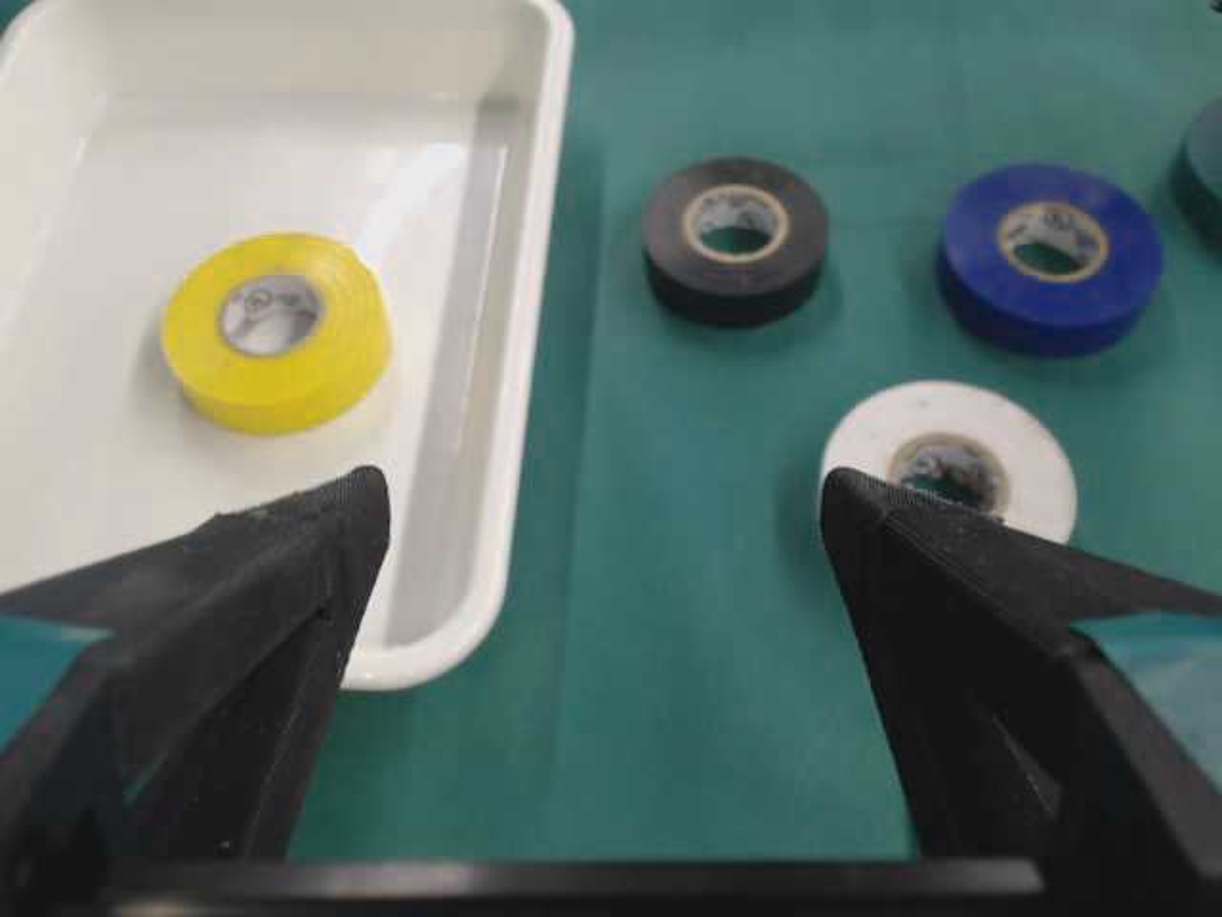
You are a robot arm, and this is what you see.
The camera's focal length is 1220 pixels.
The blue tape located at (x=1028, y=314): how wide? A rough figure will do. 7 centimetres wide.
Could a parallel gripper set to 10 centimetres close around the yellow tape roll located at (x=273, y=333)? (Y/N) Y
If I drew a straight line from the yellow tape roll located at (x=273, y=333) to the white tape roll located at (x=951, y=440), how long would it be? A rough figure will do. Roughly 23 centimetres.
